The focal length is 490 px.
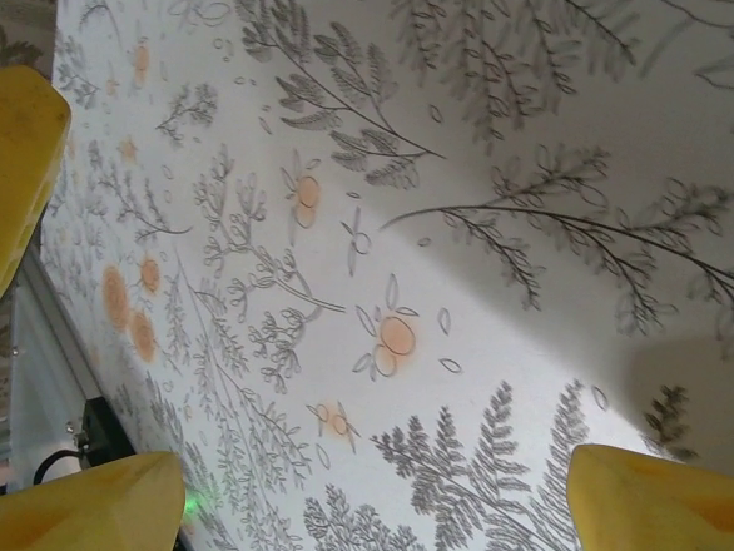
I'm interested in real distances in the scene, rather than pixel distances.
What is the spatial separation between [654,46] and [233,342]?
0.176m

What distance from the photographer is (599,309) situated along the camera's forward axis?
105 mm

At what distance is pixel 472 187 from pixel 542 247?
0.078 ft

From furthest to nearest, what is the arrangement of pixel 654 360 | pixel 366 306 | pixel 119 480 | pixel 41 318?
pixel 41 318, pixel 366 306, pixel 654 360, pixel 119 480

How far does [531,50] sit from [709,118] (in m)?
0.040

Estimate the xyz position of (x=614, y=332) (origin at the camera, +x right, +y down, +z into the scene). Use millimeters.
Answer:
(53, 12, 104)

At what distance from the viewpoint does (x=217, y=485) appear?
0.232 meters

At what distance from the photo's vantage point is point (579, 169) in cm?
10.5

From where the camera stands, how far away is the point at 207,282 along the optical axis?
21.9cm

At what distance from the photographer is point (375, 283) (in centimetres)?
15.0

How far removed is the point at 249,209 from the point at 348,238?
5.4 cm

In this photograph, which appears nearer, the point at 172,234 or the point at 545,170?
the point at 545,170

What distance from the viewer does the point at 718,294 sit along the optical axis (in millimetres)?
90

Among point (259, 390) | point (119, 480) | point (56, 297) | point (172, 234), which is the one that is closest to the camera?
point (119, 480)

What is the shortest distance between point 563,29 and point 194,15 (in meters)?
0.160

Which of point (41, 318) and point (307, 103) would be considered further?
point (41, 318)

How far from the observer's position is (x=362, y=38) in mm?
143

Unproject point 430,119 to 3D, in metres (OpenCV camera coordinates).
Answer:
(0.017, -0.041, 0.130)

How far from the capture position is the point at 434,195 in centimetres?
13.2

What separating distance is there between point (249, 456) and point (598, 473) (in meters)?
0.163

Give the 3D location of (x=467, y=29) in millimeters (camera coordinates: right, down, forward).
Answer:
(25, -60, 120)

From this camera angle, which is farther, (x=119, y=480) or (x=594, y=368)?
(x=594, y=368)

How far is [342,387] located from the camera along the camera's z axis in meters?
0.165
